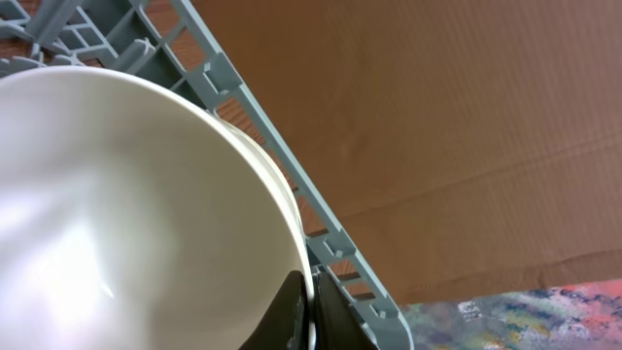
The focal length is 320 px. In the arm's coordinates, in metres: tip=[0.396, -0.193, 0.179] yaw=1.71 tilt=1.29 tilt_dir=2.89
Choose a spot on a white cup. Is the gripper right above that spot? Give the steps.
White cup: pixel (152, 243)
Spot straight below the gripper: (150, 327)
Gap right in the picture ~ -0.016 m
Gap up in the picture ~ 0.031 m
Picture right, in the arm's axes = (cos(yaw), sin(yaw)) = (cos(1.71), sin(1.71)) = (-0.139, 0.990)
Picture up, in the arm's axes = (-sin(yaw), cos(yaw)) = (-0.990, -0.139)
Move = gap right * picture right + gap up * picture up = -0.016 * (-0.139, 0.990) + 0.031 * (-0.990, -0.139) = (-0.028, -0.020) m
New position = tip + move = (0.396, -0.193) + (-0.028, -0.020) = (0.368, -0.213) m
Distance to move = sqrt((-0.028)**2 + (-0.020)**2) = 0.034 m
Lined up (within 0.02 m)? 0.034 >= 0.02, so no
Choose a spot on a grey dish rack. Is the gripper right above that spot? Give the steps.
Grey dish rack: pixel (83, 30)
Spot straight below the gripper: (150, 327)
Gap right in the picture ~ -0.086 m
Gap up in the picture ~ 0.207 m
Picture right, in the arm's axes = (cos(yaw), sin(yaw)) = (cos(1.71), sin(1.71)) = (-0.139, 0.990)
Picture up, in the arm's axes = (-sin(yaw), cos(yaw)) = (-0.990, -0.139)
Move = gap right * picture right + gap up * picture up = -0.086 * (-0.139, 0.990) + 0.207 * (-0.990, -0.139) = (-0.193, -0.114) m
New position = tip + move = (0.396, -0.193) + (-0.193, -0.114) = (0.203, -0.307) m
Distance to move = sqrt((-0.193)**2 + (-0.114)**2) = 0.224 m
Lined up (within 0.02 m)? 0.224 >= 0.02, so no
